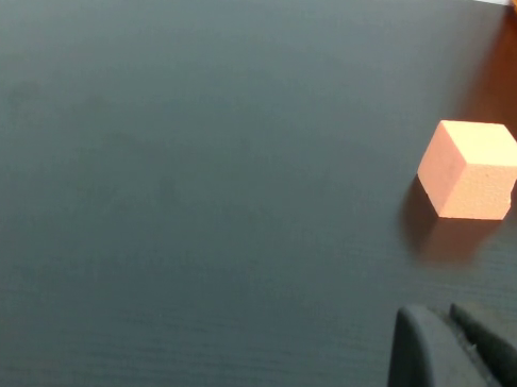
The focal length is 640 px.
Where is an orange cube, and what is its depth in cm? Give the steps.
Pixel: (472, 170)
Endpoints: (471, 218), (478, 122)
Apparent span = √((478 − 471)² + (218 − 122)²) = 96 px
Physical span ≈ 5.1 cm
Depth = focal length × physical span / apparent span = 640 × 5.1 / 96 = 34.0 cm
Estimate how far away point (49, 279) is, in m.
0.271
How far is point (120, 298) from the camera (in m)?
0.269
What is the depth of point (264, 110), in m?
0.391
